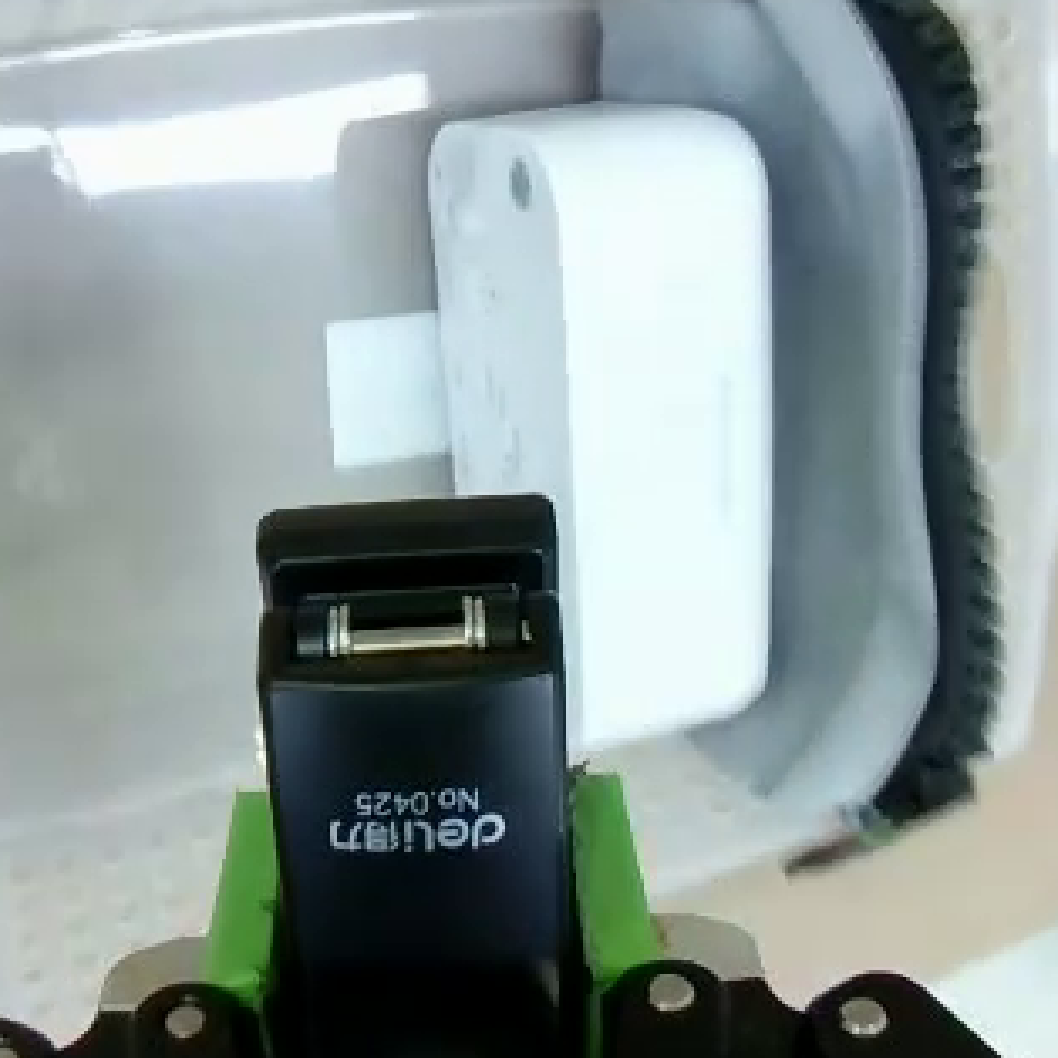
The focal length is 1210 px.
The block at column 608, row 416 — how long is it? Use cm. roughly 13.2 centimetres
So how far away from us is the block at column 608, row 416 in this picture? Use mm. roughly 227 millimetres
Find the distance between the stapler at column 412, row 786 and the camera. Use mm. roughly 114 millimetres
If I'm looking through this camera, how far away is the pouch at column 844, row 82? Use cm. roughly 20.8 centimetres
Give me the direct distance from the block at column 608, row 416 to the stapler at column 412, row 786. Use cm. roughly 13.0 centimetres
